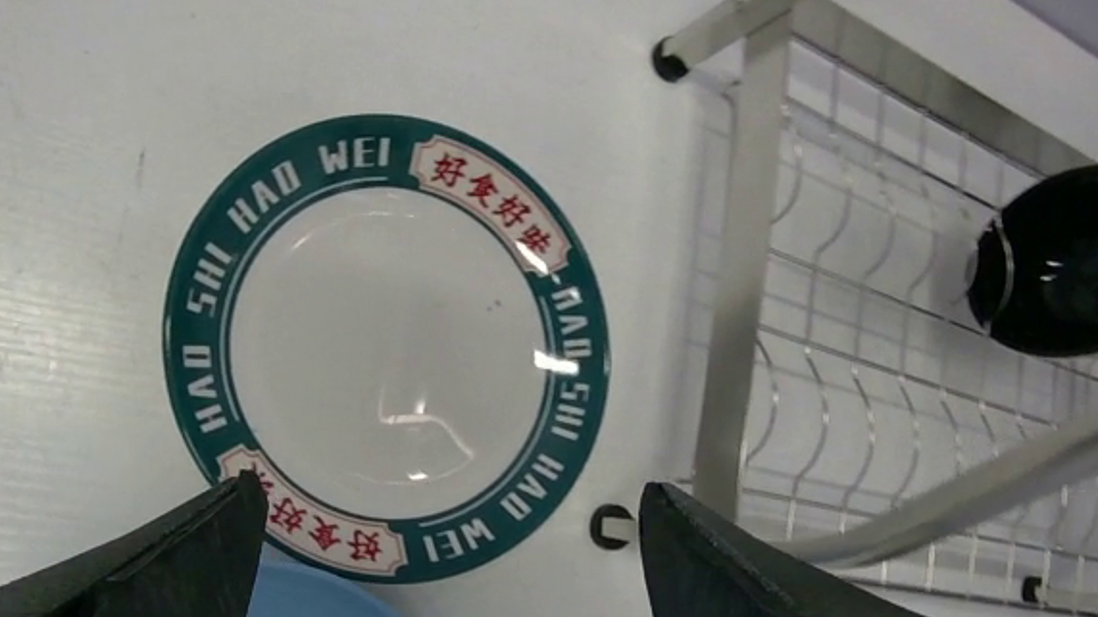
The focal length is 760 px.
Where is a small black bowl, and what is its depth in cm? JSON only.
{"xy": [1031, 293], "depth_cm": 45.9}
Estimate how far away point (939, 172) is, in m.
0.473
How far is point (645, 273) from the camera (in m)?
0.406
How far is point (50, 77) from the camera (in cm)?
28.7
